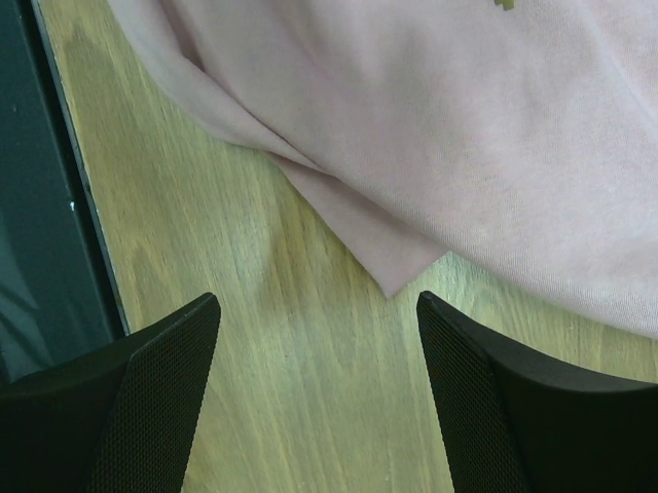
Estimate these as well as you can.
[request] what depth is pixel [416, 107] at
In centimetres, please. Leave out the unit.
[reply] 18.4
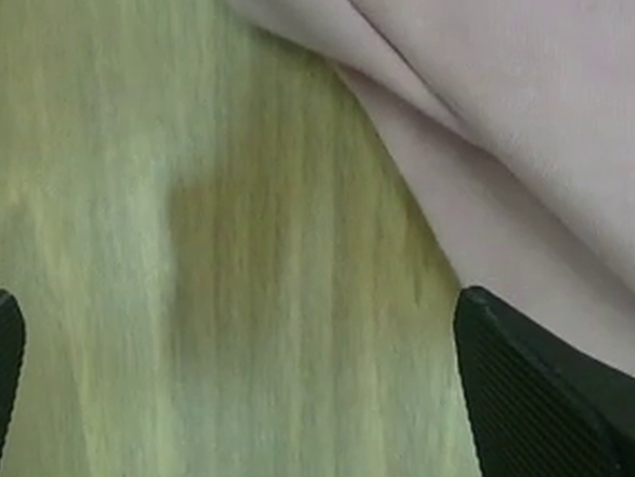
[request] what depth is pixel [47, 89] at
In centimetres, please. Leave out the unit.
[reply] 20.1
